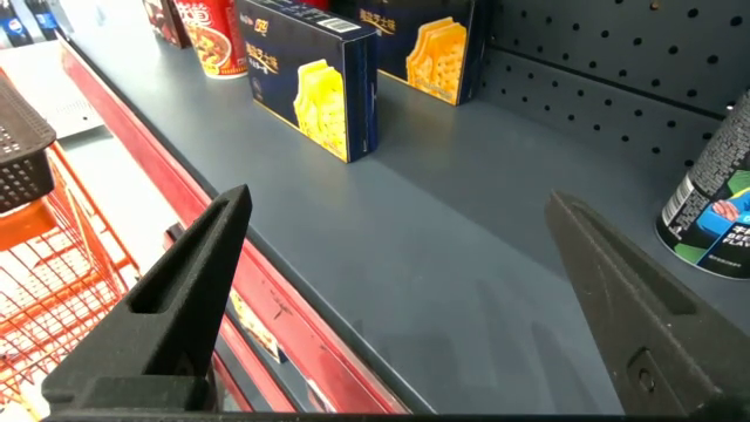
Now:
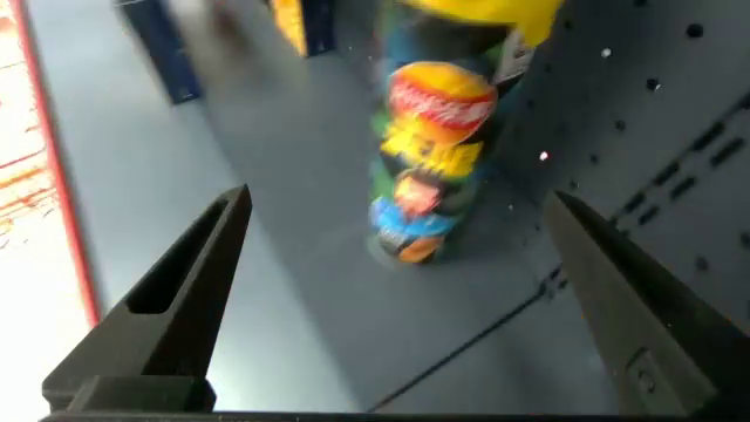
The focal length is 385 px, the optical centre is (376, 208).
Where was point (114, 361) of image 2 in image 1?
on the gripper
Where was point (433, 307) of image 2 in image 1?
out of view
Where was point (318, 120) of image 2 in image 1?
[504, 154]
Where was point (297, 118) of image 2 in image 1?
[484, 156]
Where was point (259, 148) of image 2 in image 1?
[471, 186]
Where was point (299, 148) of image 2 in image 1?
[509, 179]
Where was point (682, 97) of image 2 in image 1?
out of view
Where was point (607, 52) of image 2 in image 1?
out of view
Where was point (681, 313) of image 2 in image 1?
on the gripper
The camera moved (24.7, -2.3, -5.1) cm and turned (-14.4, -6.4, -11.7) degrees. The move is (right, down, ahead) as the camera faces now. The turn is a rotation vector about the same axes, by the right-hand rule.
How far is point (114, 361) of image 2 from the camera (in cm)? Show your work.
Same point in image 1: it moves with the camera, so can't triangulate
Depth ≈ 6.5 cm
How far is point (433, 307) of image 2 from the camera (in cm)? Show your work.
Same point in image 1: out of view, so can't triangulate
Depth ≈ 29.9 cm
